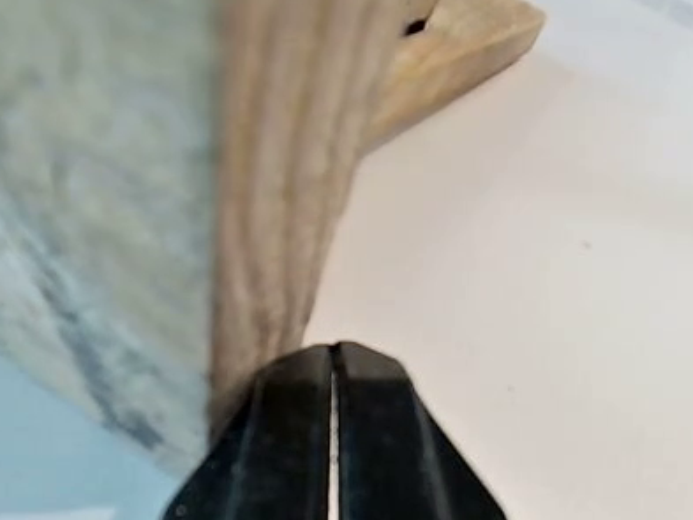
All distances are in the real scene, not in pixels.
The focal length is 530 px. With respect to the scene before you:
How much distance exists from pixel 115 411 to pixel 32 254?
0.032 m

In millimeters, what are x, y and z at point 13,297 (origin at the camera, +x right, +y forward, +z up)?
(-52, 82, -6)

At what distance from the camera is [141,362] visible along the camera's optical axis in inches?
2.89

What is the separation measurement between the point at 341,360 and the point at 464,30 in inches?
6.72

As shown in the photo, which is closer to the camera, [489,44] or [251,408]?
[251,408]

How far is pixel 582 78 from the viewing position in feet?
0.867

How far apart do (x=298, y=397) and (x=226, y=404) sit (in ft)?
0.039

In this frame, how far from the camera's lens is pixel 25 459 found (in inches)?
3.24

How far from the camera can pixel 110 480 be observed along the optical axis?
0.083 metres

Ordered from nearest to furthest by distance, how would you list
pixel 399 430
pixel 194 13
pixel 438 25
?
pixel 194 13
pixel 399 430
pixel 438 25

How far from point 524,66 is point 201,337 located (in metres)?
0.234

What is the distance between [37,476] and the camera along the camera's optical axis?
0.081 metres

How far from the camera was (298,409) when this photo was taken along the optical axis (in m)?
0.072

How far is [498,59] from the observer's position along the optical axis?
0.763 feet

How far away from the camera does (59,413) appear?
0.090m

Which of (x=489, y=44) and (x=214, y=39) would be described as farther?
(x=489, y=44)

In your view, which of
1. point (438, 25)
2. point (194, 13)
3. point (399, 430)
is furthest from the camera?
point (438, 25)

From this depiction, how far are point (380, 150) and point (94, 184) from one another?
12.9cm

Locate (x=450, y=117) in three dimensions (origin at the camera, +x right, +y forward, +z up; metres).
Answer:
(0.037, 0.206, 0.051)

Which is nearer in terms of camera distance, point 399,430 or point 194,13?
point 194,13

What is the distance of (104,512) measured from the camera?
3.14 inches

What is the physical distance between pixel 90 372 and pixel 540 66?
0.241 meters

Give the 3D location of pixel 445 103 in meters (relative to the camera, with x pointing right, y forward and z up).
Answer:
(0.036, 0.209, 0.056)
